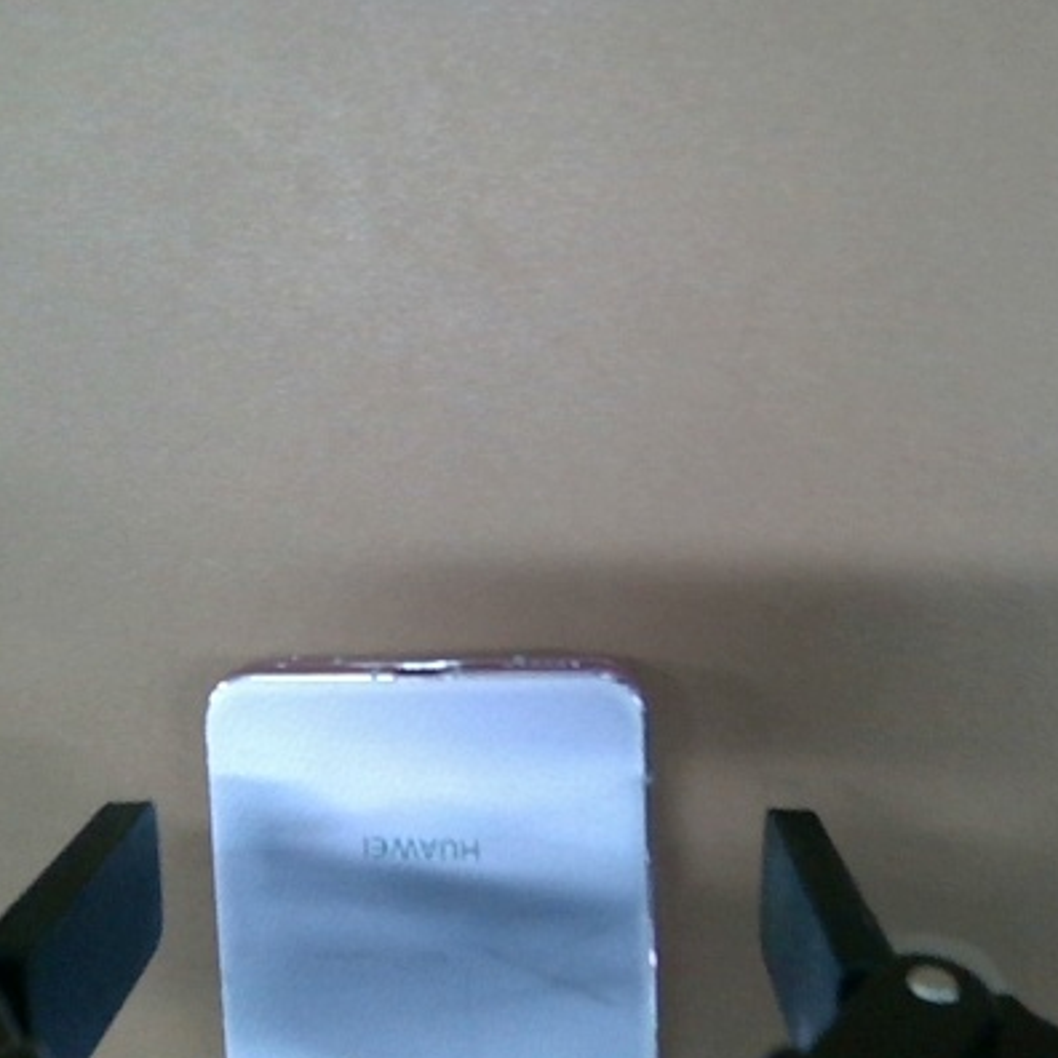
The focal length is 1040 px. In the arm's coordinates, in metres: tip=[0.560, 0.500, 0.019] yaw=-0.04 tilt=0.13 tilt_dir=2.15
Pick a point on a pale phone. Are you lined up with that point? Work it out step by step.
Pale phone: pixel (428, 874)
Where the gripper would land: (476, 816)
Gap right in the image ≈ -0.009 m
Gap up in the image ≈ -0.010 m
Image right, in the arm's axes = (cos(yaw), sin(yaw)) = (cos(-0.04), sin(-0.04)) = (0.999, -0.040)
Image up, in the arm's axes = (-sin(yaw), cos(yaw)) = (0.040, 0.999)
Move = gap right × image right + gap up × image up = -0.009 × (0.999, -0.040) + (-0.010) × (0.040, 0.999) = (-0.009, -0.010) m
Target = tip + move = (0.560, 0.500) + (-0.009, -0.010) = (0.551, 0.490) m
Length of the move = √((-0.009)² + (-0.010)²) = 0.013 m
Lined up (within 0.02 m)? 0.013 < 0.02, so yes
